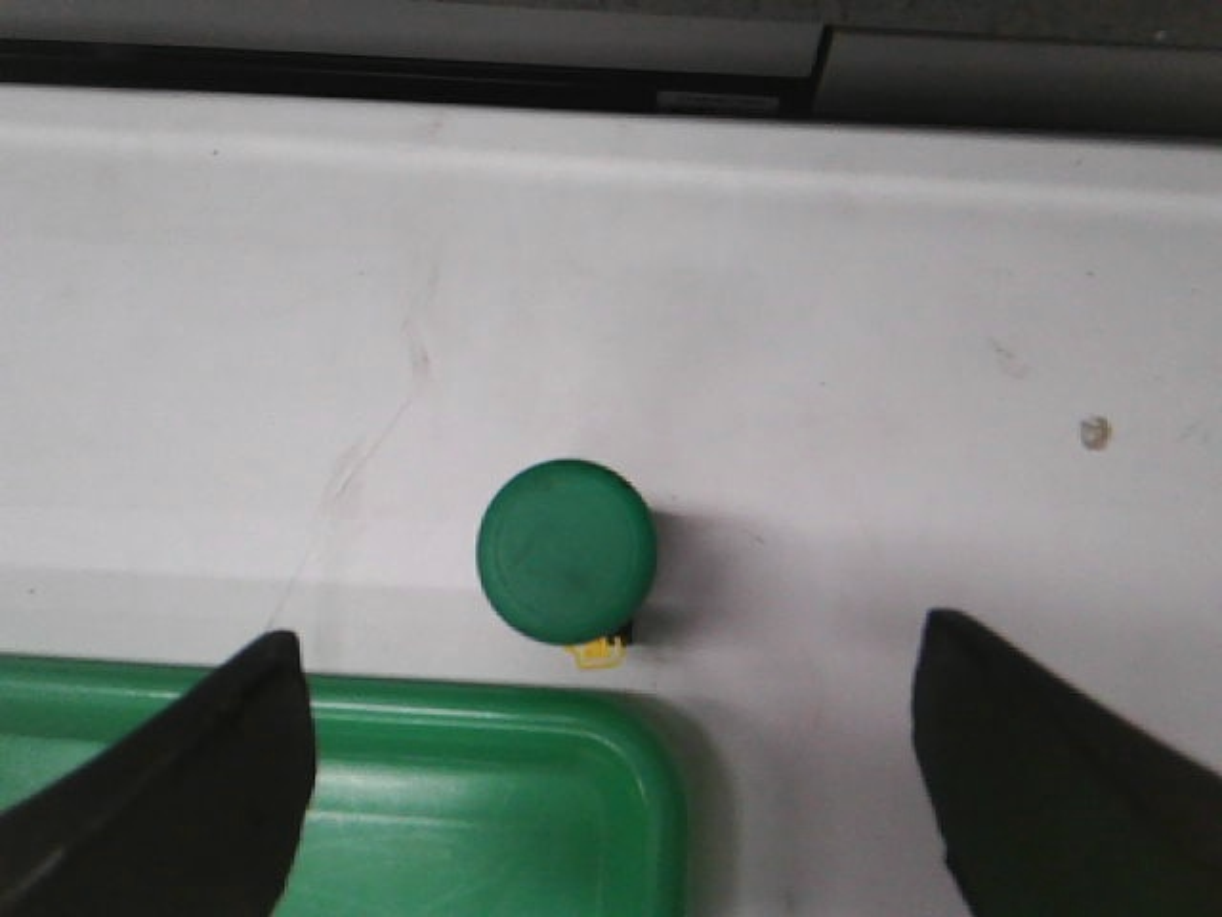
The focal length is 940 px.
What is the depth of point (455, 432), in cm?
27.9
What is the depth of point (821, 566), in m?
0.27
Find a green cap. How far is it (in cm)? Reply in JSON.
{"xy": [566, 554], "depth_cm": 19.5}
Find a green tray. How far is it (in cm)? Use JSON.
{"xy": [472, 801], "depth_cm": 25.4}
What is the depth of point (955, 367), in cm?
27.8
